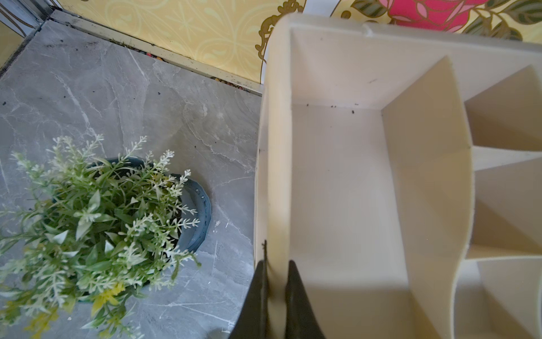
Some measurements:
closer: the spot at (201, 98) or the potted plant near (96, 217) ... potted plant near (96, 217)
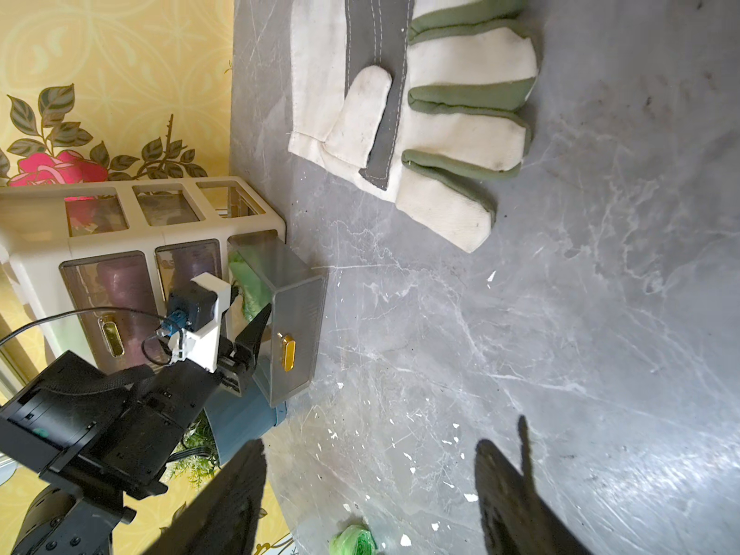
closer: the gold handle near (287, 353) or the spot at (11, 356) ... gold handle near (287, 353)
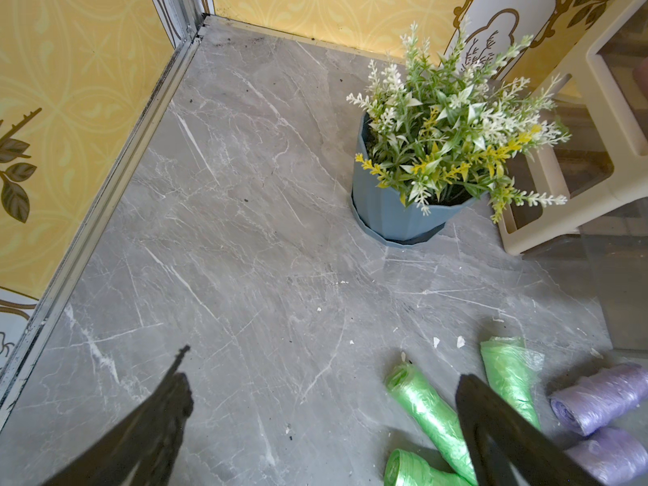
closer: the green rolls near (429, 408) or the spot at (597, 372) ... green rolls near (429, 408)
